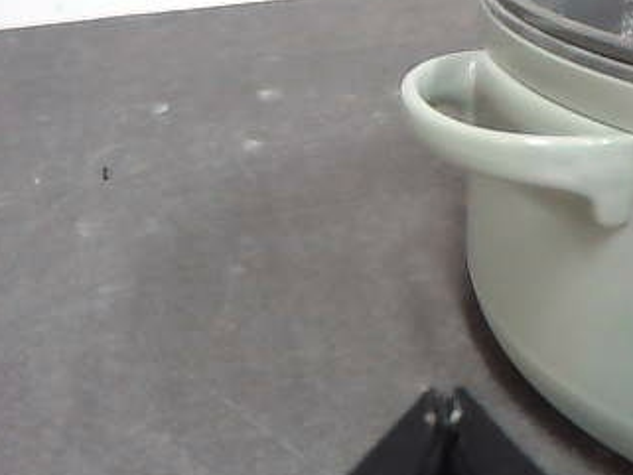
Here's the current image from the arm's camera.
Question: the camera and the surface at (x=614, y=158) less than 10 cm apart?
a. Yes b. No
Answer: b

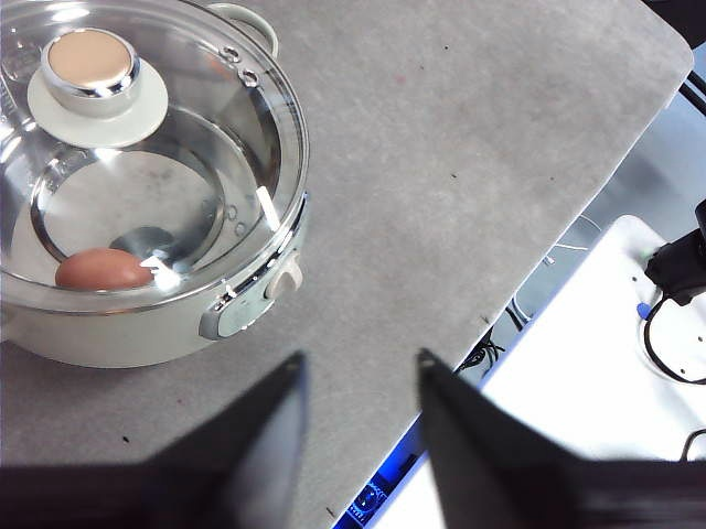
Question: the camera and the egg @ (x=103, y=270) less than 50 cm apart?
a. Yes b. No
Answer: a

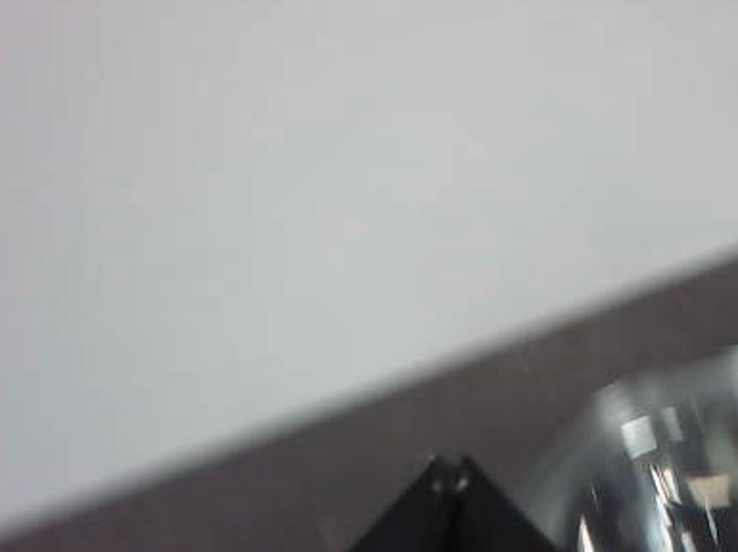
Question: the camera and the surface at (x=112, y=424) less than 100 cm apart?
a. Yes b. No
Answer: a

